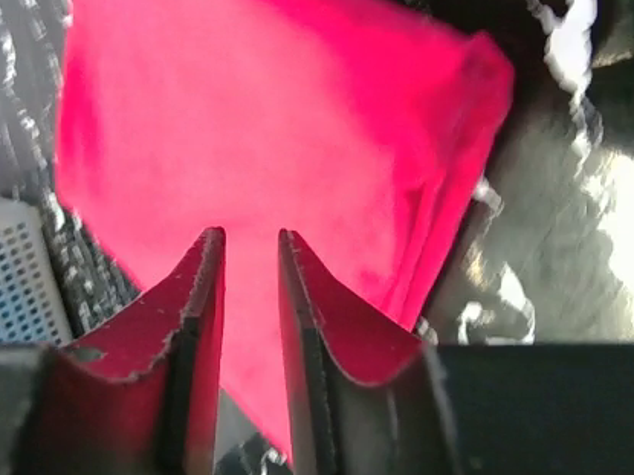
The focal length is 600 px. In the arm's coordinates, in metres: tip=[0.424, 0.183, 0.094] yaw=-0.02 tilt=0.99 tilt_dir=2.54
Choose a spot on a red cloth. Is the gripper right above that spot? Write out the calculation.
Red cloth: pixel (248, 95)
Where the gripper would land: (380, 189)
Offset right in the picture ≈ -0.061 m
Offset up in the picture ≈ 0.016 m
Picture right, in the arm's axes = (cos(yaw), sin(yaw)) = (cos(-0.02), sin(-0.02)) = (1.000, -0.020)
Picture up, in the arm's axes = (-sin(yaw), cos(yaw)) = (0.020, 1.000)
Move = offset right × picture right + offset up × picture up = -0.061 × (1.000, -0.020) + 0.016 × (0.020, 1.000) = (-0.061, 0.017) m
Goal = tip + move = (0.424, 0.183) + (-0.061, 0.017) = (0.363, 0.200) m
Distance to move = √((-0.061)² + 0.017²) = 0.063 m
Lined up (within 0.02 m)? 0.063 ≥ 0.02, so no
